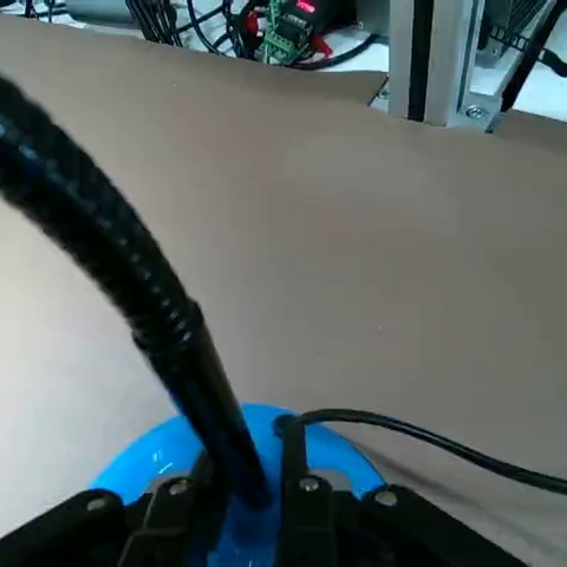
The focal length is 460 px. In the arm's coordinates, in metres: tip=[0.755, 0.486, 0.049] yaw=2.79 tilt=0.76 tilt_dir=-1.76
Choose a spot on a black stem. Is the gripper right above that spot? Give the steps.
Black stem: at (118, 285)
Going straight down, the gripper lands at: (259, 445)
Error right in the image ≈ 0.004 m
Error up in the image ≈ -0.011 m (as if seen from straight overhead; perspective puts the point's pixel above the landing spot)
Image right, in the arm's axes = (cos(yaw), sin(yaw)) = (cos(2.79), sin(2.79)) = (-0.939, 0.344)
Image up, in the arm's axes = (-sin(yaw), cos(yaw)) = (-0.344, -0.939)
Move = error right × image right + error up × image up = 0.004 × (-0.939, 0.344) + (-0.011) × (-0.344, -0.939) = (0.000, 0.012) m
Target = tip + move = (0.755, 0.486) + (0.000, 0.012) = (0.755, 0.498) m
Distance to move = √(0.000² + 0.012²) = 0.012 m
Lined up (within 0.02 m)? 0.012 < 0.02, so yes
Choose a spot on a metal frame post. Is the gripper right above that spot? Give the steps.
Metal frame post: at (438, 60)
Going straight down, the gripper lands at: (259, 445)
Error right in the image ≈ 0.097 m
Error up in the image ≈ 0.197 m
Image right, in the arm's axes = (cos(yaw), sin(yaw)) = (cos(2.79), sin(2.79)) = (-0.939, 0.344)
Image up, in the arm's axes = (-sin(yaw), cos(yaw)) = (-0.344, -0.939)
Move = error right × image right + error up × image up = 0.097 × (-0.939, 0.344) + 0.197 × (-0.344, -0.939) = (-0.159, -0.152) m
Target = tip + move = (0.755, 0.486) + (-0.159, -0.152) = (0.596, 0.334) m
Distance to move = √((-0.159)² + (-0.152)²) = 0.220 m
Lined up (within 0.02 m)? 0.220 ≥ 0.02, so no
